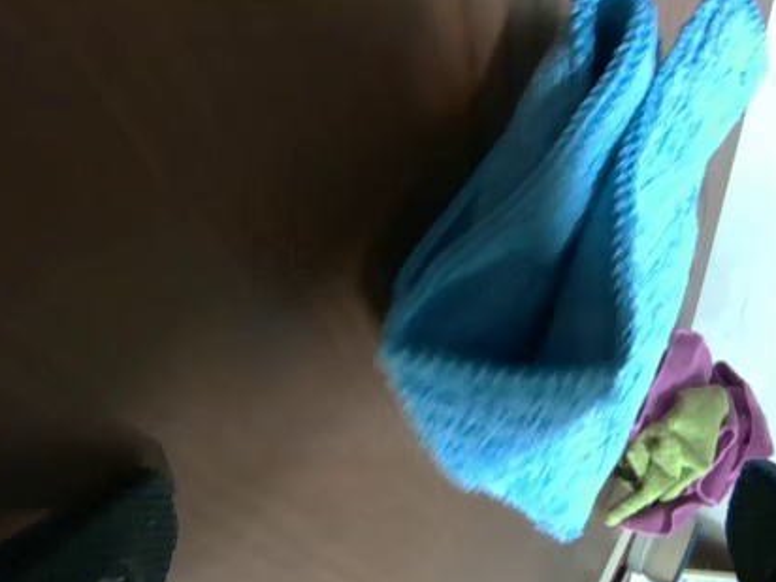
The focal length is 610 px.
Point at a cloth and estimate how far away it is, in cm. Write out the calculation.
Position in the image: (539, 285)
Edges: (459, 485), (654, 14)
Size in pixels = sqrt((654 - 459)**2 + (485 - 14)**2) = 510 px
Physical size ~ 10.5 cm
Distance = focal length * physical size / size in pixels = 610 * 10.5 / 510 = 12.6 cm
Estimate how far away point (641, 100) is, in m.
0.124
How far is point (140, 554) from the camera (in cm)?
8.8
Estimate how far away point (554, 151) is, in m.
0.116
